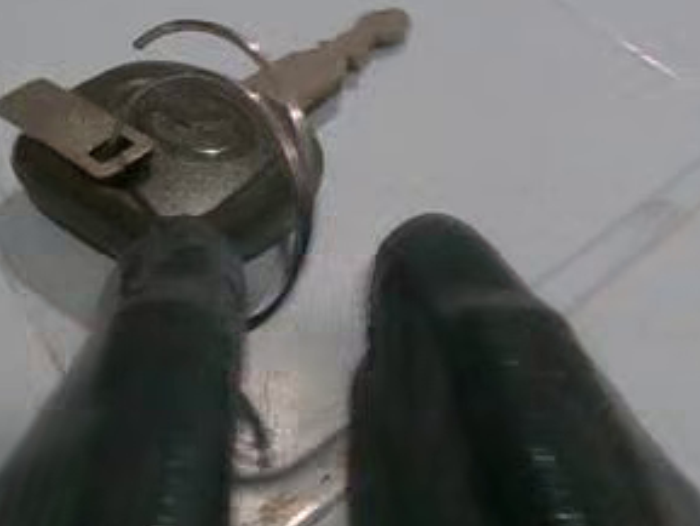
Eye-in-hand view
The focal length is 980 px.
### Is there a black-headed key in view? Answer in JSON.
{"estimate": true}

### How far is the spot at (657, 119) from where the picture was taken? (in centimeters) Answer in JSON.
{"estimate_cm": 14.8}

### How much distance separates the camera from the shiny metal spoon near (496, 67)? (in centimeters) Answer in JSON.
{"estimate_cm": null}

